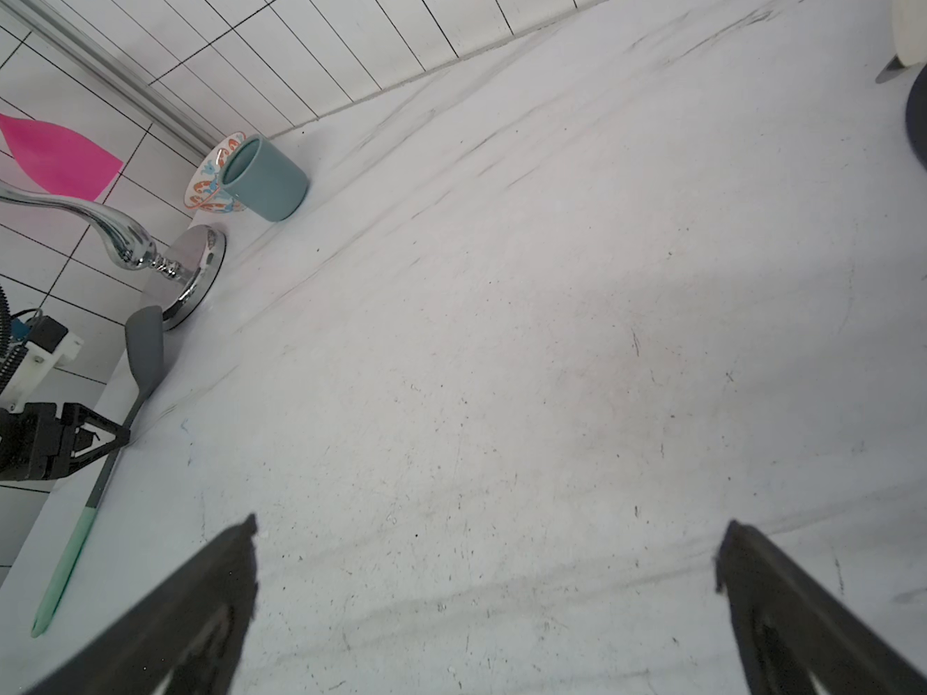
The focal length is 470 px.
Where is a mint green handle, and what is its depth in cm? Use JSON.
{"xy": [55, 590], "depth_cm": 46.7}
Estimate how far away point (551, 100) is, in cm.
42.0
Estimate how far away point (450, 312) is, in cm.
36.8
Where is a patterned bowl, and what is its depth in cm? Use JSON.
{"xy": [203, 199], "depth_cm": 65.2}
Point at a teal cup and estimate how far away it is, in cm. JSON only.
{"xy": [264, 181], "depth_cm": 53.7}
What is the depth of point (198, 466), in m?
0.445
